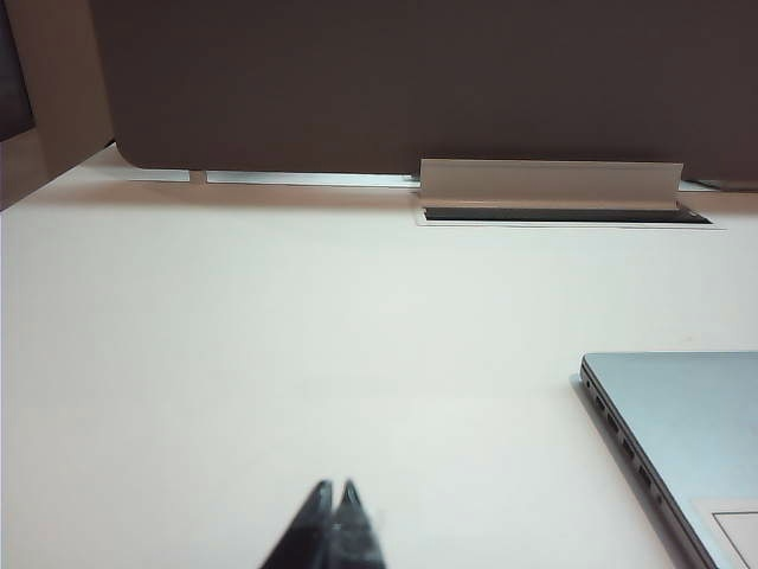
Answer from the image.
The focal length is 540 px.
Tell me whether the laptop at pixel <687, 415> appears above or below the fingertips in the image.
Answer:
above
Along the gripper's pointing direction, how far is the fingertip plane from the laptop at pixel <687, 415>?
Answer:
7.4 in
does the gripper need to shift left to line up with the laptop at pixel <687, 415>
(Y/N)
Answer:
N
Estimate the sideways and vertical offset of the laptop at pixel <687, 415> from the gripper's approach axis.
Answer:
right by 7.5 in, down by 5.9 in
